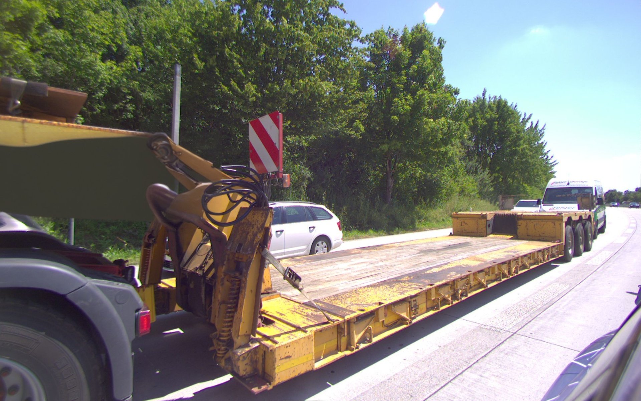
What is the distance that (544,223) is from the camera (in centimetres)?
818

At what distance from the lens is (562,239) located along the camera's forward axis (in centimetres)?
773

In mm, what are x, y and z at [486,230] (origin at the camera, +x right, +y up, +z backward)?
(4733, -902, -9202)

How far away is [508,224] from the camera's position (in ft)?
30.3

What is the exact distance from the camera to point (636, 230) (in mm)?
16189

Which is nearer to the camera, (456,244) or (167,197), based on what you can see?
(167,197)

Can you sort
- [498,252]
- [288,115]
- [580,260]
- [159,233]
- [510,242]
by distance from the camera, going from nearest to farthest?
1. [288,115]
2. [159,233]
3. [498,252]
4. [510,242]
5. [580,260]

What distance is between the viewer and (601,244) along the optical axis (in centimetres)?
1107

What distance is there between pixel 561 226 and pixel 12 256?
32.3ft

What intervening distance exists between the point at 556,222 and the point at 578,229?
170 centimetres

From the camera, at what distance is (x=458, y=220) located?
9.79 metres

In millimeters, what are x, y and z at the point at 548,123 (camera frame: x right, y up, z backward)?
(26808, 8085, -38321)

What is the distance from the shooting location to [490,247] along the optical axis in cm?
652

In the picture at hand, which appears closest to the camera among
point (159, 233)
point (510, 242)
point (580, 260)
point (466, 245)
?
point (159, 233)

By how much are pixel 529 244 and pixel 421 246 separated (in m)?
2.28

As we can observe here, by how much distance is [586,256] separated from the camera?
876 cm

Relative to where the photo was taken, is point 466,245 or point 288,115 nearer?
point 288,115

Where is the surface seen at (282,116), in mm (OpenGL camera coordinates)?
(-247, 564, -2437)

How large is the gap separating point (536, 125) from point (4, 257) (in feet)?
155

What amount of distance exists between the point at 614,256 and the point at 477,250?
5734 millimetres

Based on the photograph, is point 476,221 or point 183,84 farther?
point 476,221

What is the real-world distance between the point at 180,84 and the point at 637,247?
547 inches

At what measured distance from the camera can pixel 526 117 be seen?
3961 cm
